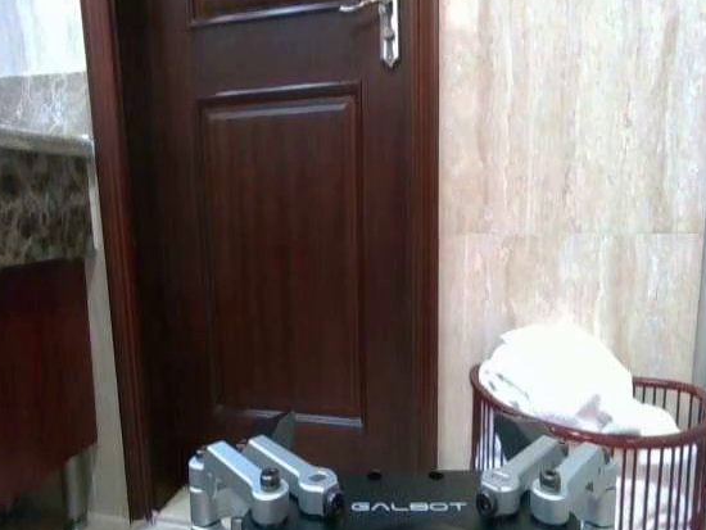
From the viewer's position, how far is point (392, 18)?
95.4 cm

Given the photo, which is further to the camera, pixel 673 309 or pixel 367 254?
pixel 367 254

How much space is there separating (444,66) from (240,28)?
20.64 inches

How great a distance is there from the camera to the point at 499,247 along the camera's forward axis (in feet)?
2.77

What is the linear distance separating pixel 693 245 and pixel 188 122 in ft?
3.78

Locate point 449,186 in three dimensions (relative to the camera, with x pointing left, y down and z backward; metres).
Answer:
(-0.203, -0.120, -0.861)

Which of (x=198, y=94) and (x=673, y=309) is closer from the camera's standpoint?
(x=673, y=309)

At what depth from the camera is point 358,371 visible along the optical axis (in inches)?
41.92

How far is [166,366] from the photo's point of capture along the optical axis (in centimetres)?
118.6

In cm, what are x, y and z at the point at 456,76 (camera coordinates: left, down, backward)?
(-21.1, -28.3, -84.3)

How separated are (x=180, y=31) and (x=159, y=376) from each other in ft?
2.24

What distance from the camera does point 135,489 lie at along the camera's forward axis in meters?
1.13

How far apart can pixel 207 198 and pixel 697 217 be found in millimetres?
1091

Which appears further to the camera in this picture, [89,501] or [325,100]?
[89,501]

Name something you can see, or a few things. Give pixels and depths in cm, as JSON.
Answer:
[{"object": "hamper", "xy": [657, 487], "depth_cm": 57.6}, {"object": "towel", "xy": [562, 375], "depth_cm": 62.8}]

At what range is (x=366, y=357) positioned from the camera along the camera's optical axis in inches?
41.56

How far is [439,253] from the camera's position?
2.872 ft

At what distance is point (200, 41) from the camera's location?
3.578 ft
